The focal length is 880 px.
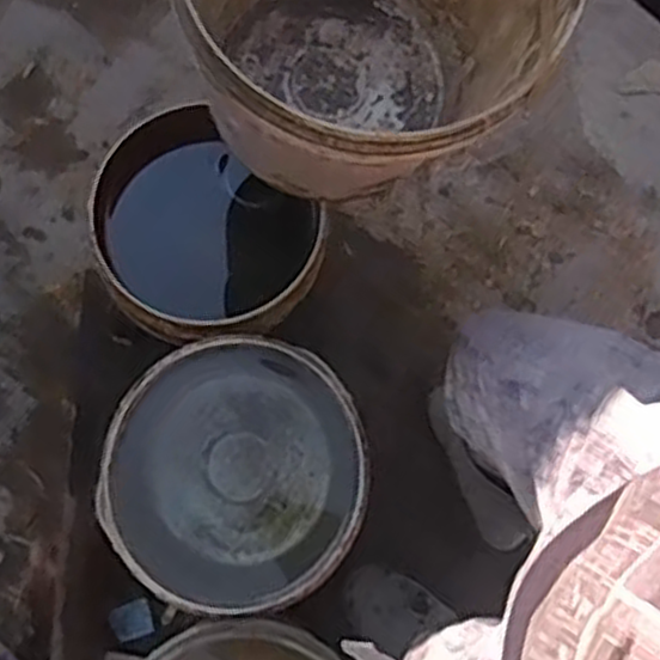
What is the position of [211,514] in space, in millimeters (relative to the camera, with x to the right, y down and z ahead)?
(-169, 251, 1307)

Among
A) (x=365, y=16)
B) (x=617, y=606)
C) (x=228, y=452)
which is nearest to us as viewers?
(x=617, y=606)

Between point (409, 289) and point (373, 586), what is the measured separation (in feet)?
1.468

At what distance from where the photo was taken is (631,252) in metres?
1.482

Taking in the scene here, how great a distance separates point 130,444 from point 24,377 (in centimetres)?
23.3

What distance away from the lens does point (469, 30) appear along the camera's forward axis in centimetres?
89.1

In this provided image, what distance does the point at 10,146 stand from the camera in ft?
4.715

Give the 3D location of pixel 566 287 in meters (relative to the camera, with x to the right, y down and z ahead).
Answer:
(0.389, -0.076, 1.479)

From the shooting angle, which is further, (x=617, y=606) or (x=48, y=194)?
(x=48, y=194)

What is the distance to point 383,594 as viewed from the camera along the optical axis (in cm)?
136.0

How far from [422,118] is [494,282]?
575 millimetres

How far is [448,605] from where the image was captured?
53.42 inches

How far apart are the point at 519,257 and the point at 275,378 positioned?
1.534ft

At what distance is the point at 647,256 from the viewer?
1482mm

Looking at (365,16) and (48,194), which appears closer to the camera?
(365,16)

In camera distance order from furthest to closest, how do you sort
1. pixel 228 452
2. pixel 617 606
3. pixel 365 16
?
pixel 228 452 → pixel 365 16 → pixel 617 606

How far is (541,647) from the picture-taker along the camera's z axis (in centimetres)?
44.4

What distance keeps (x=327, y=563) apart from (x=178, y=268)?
0.576 metres

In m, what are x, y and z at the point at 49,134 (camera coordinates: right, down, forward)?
(-0.476, -0.331, 1.447)

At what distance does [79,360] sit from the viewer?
1.358 metres

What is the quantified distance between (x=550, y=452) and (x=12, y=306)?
3.174 ft

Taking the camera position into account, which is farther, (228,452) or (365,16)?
(228,452)

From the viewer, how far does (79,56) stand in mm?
1464
